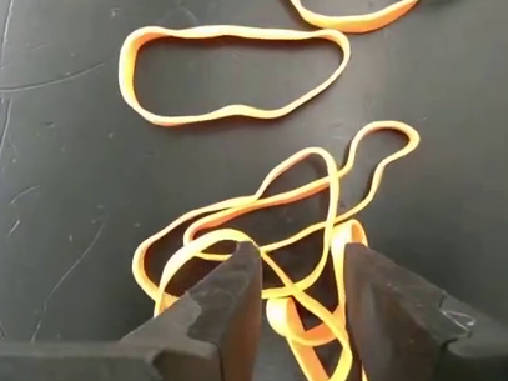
Is the strap at pixel (x=206, y=33) right of the gripper or left of it?
=> Left
Tell me the along-axis distance from the gripper's tips to the strap at pixel (x=206, y=33). I need it in m.
=> Approx. 0.044 meters
Am I supposed to move up or down in my camera frame to point at the strap at pixel (x=206, y=33)?
=> Up
